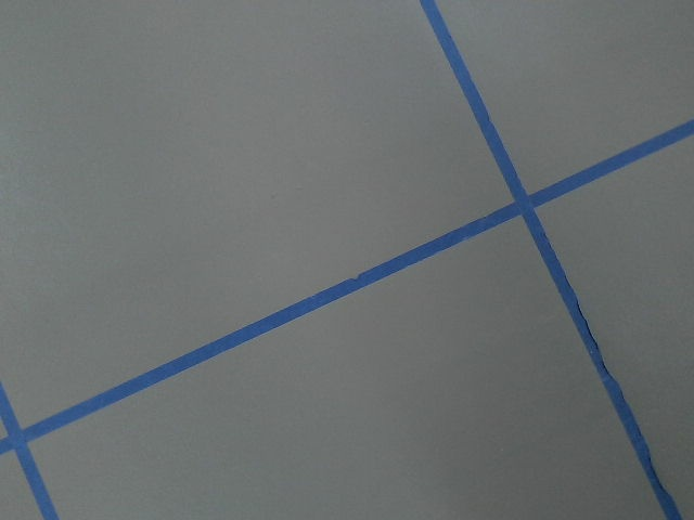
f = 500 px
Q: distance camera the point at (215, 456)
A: About 36.0 cm from the camera.
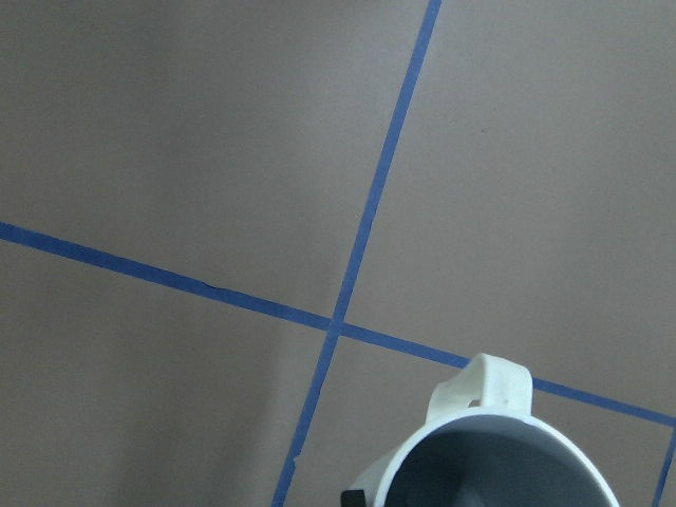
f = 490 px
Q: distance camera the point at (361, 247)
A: About 37.3 cm from the camera.
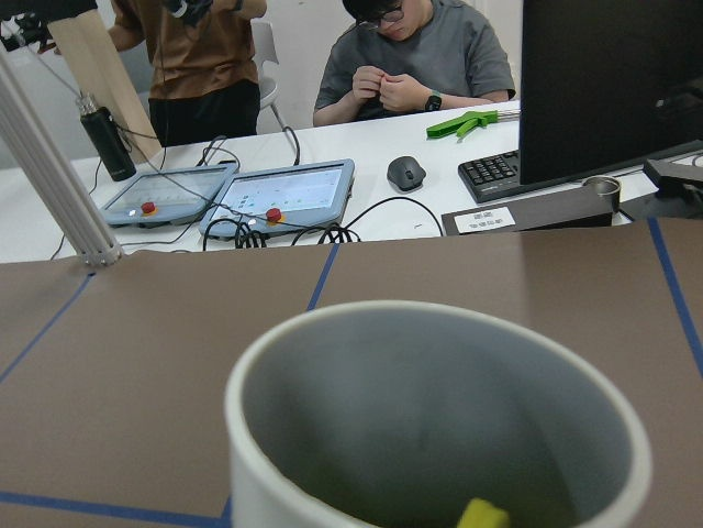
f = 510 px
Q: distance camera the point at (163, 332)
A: About 65.9 cm from the camera.
